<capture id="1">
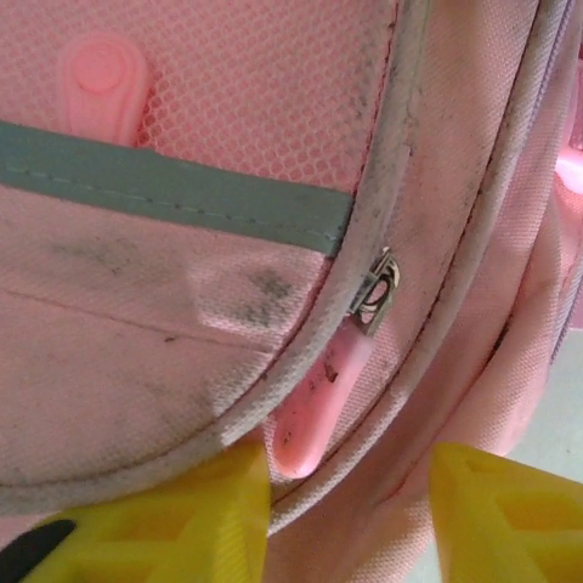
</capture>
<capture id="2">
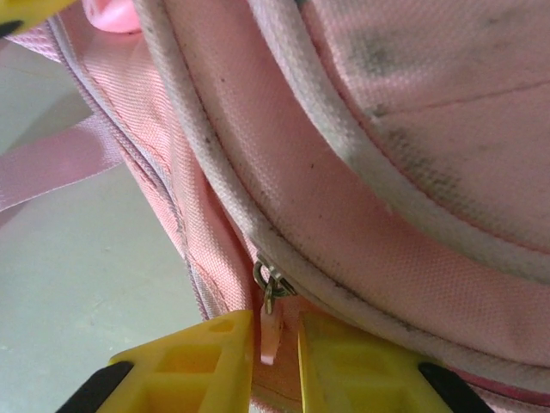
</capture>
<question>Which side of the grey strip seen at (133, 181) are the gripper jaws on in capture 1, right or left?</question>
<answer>Right.</answer>
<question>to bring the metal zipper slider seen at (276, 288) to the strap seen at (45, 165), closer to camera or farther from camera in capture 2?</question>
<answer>Farther.</answer>
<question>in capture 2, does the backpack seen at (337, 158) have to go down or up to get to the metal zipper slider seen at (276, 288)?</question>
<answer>Down.</answer>
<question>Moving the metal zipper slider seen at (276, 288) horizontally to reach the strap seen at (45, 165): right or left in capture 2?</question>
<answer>Left.</answer>
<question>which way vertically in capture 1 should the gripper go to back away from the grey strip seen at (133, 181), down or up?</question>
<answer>Down.</answer>
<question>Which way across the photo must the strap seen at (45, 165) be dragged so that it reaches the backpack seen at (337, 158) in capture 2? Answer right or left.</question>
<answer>Right.</answer>
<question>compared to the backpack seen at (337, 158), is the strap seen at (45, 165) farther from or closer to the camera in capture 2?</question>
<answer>Farther.</answer>
